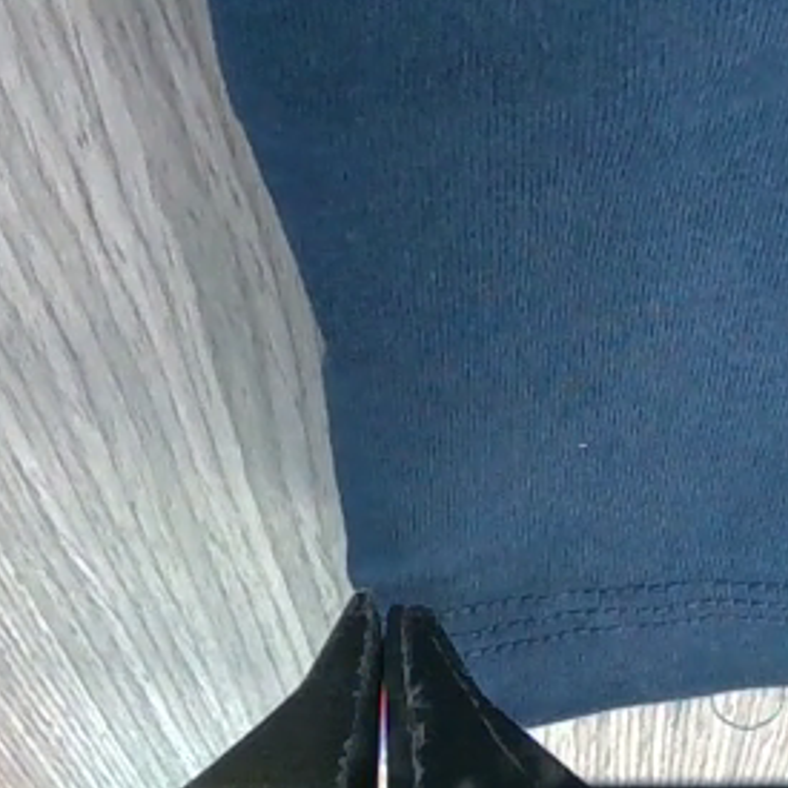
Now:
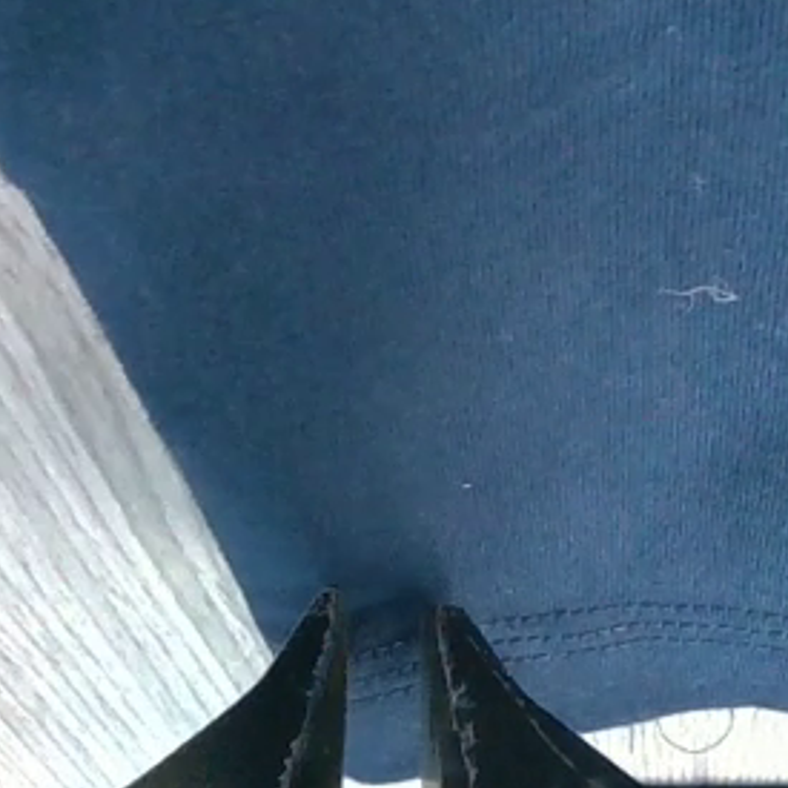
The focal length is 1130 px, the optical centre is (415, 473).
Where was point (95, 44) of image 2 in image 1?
[345, 0]
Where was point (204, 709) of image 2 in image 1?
[273, 663]
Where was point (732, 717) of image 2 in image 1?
[785, 696]
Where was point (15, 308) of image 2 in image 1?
[188, 249]
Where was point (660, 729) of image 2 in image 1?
[715, 705]
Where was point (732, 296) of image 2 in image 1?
out of view
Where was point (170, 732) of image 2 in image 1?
[234, 685]
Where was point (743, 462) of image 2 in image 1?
out of view
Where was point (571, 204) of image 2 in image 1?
[745, 188]
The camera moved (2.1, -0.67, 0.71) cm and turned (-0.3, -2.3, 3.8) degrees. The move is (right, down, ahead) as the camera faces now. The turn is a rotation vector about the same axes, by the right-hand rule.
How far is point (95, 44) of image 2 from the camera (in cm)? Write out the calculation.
In image 1: (345, 0)
Lens distortion: small
With the camera's turn undone = (345, 0) rotated by (0.3, 2.3, -3.8) degrees = (359, -2)
Disparity in x = 359 − 95 = 264 px
Pixels from centre = 359 − 415 = -56 px
Depth = (focal length × move right − pixels from centre × move ahead) / disparity = (1130 × 2.1 − (-56) × 0.71) / 264 = (2373 − (-39.76)) / 264 = 2412.76 / 264 = 9.1 cm
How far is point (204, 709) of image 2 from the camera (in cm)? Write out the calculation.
In image 1: (273, 663)
Lens distortion: small
With the camera's turn undone = (273, 663) rotated by (0.3, 2.3, -3.8) degrees = (332, 664)
Disparity in x = 332 − 204 = 128 px
Pixels from centre = 332 − 415 = -83 px
Depth = (focal length × move right − pixels from centre × move ahead) / disparity = (1130 × 2.1 − (-83) × 0.71) / 128 = (2373 − (-58.93)) / 128 = 2431.93 / 128 = 19.0 cm
